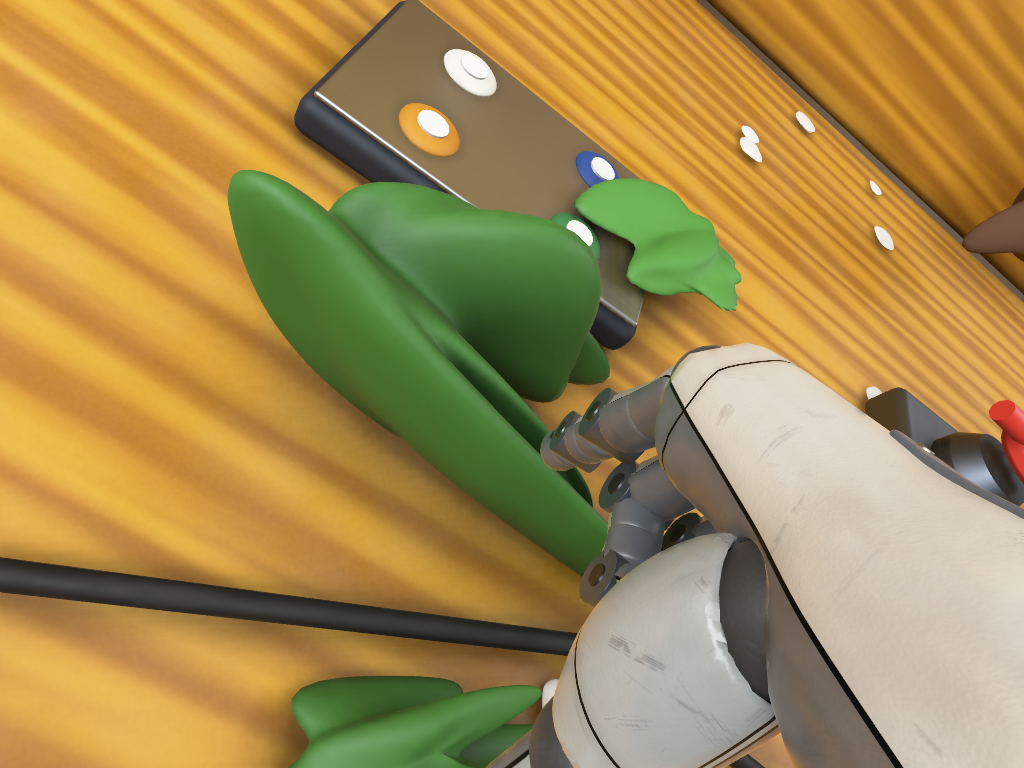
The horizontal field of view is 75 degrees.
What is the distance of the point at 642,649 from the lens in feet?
0.314

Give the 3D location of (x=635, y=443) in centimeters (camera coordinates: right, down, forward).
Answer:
(3.1, 1.5, 16.8)

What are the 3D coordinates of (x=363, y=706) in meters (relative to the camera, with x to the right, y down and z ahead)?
(-0.051, 0.110, 0.228)

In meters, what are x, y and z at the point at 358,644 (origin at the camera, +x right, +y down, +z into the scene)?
(-0.058, 0.098, 0.252)

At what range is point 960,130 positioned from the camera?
30.76 inches

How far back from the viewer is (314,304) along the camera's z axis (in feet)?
0.753

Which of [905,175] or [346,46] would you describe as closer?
[346,46]

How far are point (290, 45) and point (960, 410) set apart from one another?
0.649m

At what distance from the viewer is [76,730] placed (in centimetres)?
19.9

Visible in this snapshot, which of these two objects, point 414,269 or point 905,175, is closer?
point 414,269

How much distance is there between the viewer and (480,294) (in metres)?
0.251

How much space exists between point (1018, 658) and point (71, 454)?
0.851ft

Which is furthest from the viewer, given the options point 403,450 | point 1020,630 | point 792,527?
point 403,450

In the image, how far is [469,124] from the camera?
1.255ft

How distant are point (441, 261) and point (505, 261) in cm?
2.3

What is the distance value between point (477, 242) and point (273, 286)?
7.3 cm

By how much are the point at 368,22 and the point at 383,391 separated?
29.1 cm

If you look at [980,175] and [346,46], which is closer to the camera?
[346,46]

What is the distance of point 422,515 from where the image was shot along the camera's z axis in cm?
29.0

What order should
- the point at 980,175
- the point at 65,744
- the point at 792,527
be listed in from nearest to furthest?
the point at 792,527
the point at 65,744
the point at 980,175

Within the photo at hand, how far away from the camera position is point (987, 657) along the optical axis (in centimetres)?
6.3

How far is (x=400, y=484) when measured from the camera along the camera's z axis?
0.291 m

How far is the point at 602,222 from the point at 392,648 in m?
0.259
